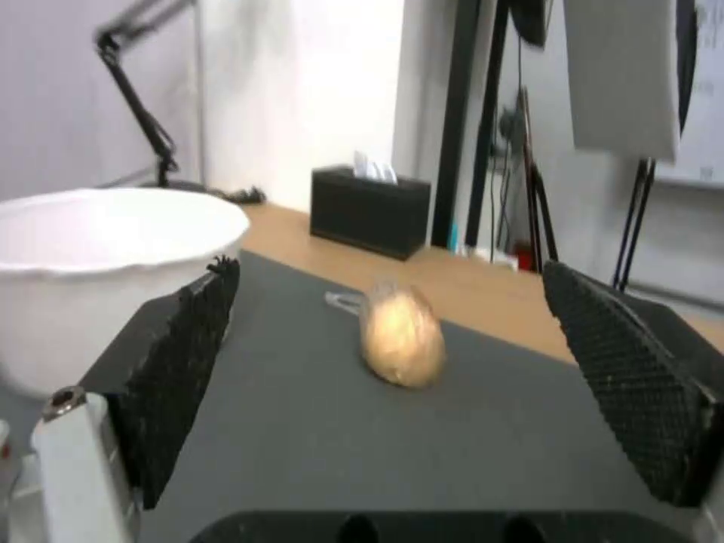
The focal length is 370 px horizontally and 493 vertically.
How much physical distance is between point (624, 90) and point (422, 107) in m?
1.040

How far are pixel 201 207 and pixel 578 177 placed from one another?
8.849ft

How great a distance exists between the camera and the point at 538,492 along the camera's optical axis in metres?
0.269

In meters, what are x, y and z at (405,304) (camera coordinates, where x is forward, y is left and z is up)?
(0.352, -0.041, -0.024)

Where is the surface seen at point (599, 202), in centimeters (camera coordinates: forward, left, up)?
(248.0, -161.4, 35.1)

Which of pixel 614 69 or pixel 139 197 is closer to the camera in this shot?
pixel 139 197

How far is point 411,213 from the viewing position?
63.2 cm

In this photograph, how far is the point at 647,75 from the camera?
4.242 ft

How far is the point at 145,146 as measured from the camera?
102.7 centimetres

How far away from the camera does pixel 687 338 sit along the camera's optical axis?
8.0 cm

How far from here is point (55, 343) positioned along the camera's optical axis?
0.275 m

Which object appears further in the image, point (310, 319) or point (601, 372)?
point (310, 319)

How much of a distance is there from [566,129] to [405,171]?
2160 mm

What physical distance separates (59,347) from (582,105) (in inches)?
74.93

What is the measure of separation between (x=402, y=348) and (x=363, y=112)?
526 millimetres

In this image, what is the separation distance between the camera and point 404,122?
0.788 metres

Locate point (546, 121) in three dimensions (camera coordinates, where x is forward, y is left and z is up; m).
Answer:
(2.530, -1.277, 0.783)

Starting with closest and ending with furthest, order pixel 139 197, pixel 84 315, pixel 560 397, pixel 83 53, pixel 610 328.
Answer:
pixel 610 328
pixel 84 315
pixel 560 397
pixel 139 197
pixel 83 53

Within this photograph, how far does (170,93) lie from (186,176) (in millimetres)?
157

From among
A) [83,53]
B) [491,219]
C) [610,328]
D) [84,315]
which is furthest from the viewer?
[491,219]

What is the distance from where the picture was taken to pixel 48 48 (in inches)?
35.66

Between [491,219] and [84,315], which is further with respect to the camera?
[491,219]

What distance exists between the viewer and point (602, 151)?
160.0 centimetres
